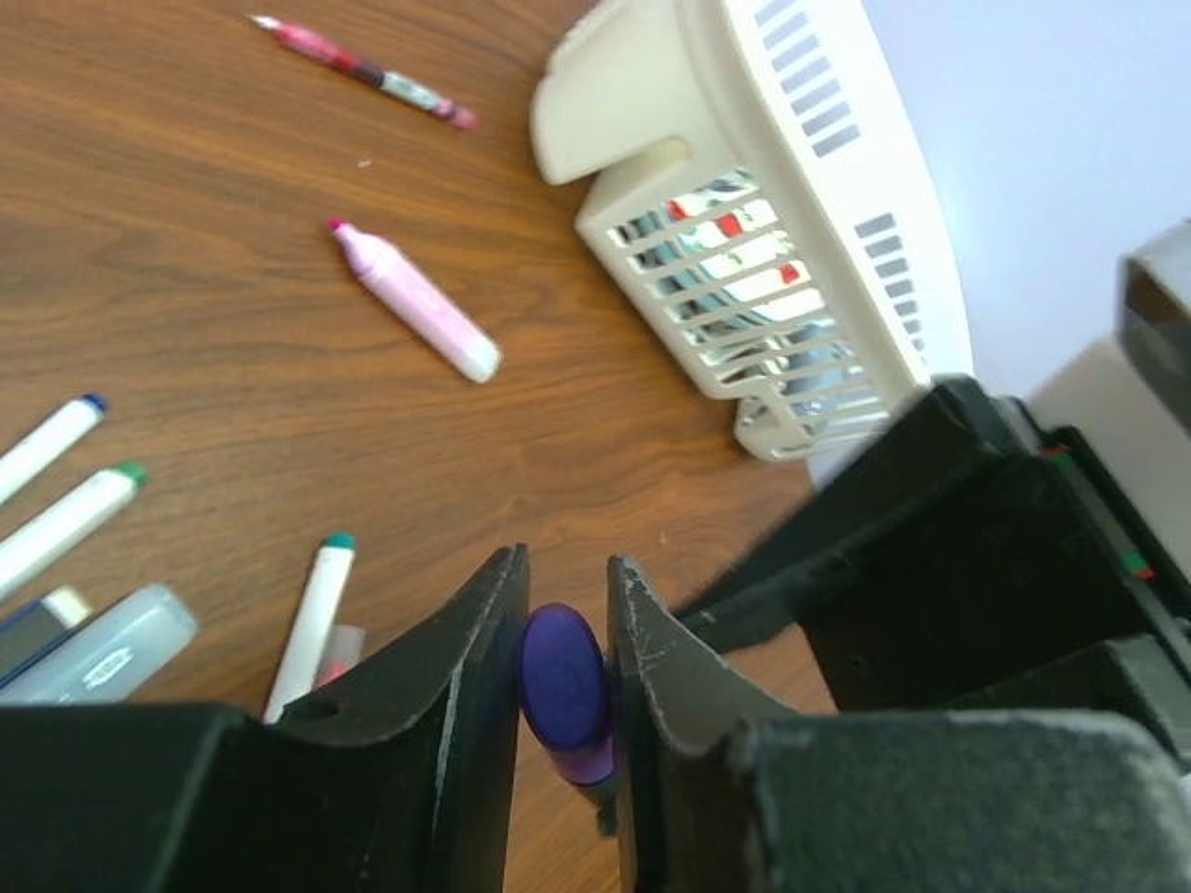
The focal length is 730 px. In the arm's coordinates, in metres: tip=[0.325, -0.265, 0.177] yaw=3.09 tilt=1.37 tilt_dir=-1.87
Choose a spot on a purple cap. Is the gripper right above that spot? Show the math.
Purple cap: pixel (564, 683)
Where the gripper would land: (212, 650)
Error right in the picture ≈ -0.011 m, ignoring height (the point only appears right of the landing spot because of the viewpoint)
Error up in the picture ≈ -0.023 m
Picture right, in the arm's axes = (cos(yaw), sin(yaw)) = (cos(3.09), sin(3.09)) = (-0.999, 0.052)
Picture up, in the arm's axes = (-sin(yaw), cos(yaw)) = (-0.052, -0.999)
Move = error right × picture right + error up × picture up = -0.011 × (-0.999, 0.052) + (-0.023) × (-0.052, -0.999) = (0.012, 0.022) m
Target = tip + move = (0.325, -0.265) + (0.012, 0.022) = (0.337, -0.243) m
Length of the move = √(0.012² + 0.022²) = 0.025 m
Lined up (within 0.02 m)? 0.025 ≥ 0.02, so no
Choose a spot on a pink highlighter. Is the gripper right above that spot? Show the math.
Pink highlighter: pixel (378, 265)
Where the gripper would land: (212, 650)
Error right in the picture ≈ 0.030 m
Error up in the picture ≈ 0.172 m
Picture right, in the arm's axes = (cos(yaw), sin(yaw)) = (cos(3.09), sin(3.09)) = (-0.999, 0.052)
Picture up, in the arm's axes = (-sin(yaw), cos(yaw)) = (-0.052, -0.999)
Move = error right × picture right + error up × picture up = 0.030 × (-0.999, 0.052) + 0.172 × (-0.052, -0.999) = (-0.039, -0.170) m
Target = tip + move = (0.325, -0.265) + (-0.039, -0.170) = (0.286, -0.435) m
Length of the move = √((-0.039)² + (-0.170)²) = 0.174 m
Lined up (within 0.02 m)? 0.174 ≥ 0.02, so no
